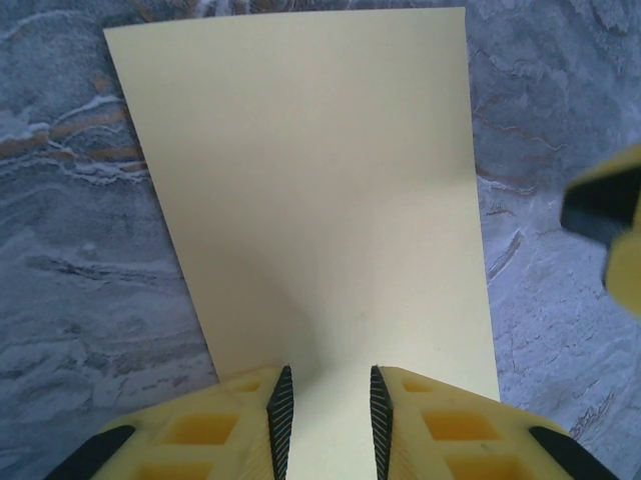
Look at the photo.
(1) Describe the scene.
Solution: A plain, pale cream sheet lies on a blue-grey marbled surface with white and brownish veins. Two yellow gripper fingers with black ridged tips reach in from the bottom, and another yellow and black part shows at the right edge. Soft shadows fall across the sheet.
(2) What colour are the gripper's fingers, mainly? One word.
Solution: Yellow
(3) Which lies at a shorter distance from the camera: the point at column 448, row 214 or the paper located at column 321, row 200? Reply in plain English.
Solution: Going with the paper located at column 321, row 200.
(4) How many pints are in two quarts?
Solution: There are four pints in two quarts.
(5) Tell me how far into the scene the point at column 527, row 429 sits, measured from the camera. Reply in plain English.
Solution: I'd estimate 62 millimetres.
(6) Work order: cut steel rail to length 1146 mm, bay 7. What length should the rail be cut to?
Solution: The rail should be cut to 1146 mm.
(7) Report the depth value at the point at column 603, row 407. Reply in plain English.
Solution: It's 213 millimetres away.
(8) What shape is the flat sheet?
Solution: A rectangle
